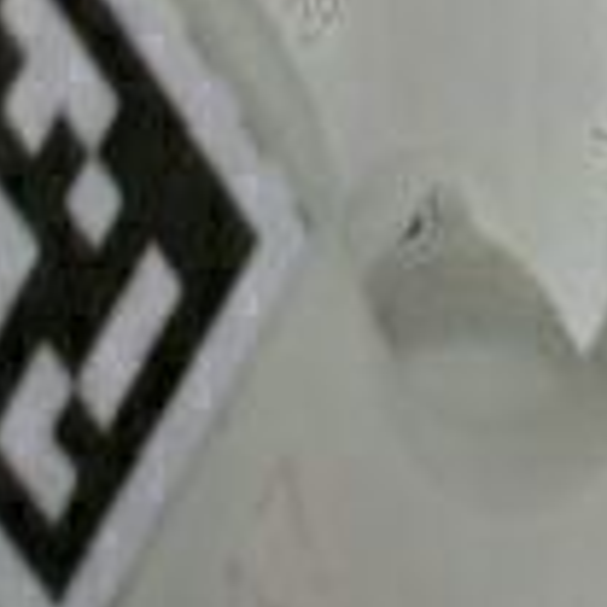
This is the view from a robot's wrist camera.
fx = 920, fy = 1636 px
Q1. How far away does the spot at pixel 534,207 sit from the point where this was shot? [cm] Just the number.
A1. 17.4

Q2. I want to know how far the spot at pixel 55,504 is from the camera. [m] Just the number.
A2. 0.058

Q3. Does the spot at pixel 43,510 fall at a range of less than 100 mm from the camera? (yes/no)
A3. yes

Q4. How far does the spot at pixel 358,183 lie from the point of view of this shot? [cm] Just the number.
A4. 17.6

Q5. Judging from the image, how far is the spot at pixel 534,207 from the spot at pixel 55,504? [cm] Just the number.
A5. 13.1

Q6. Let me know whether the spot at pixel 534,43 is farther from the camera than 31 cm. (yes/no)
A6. no

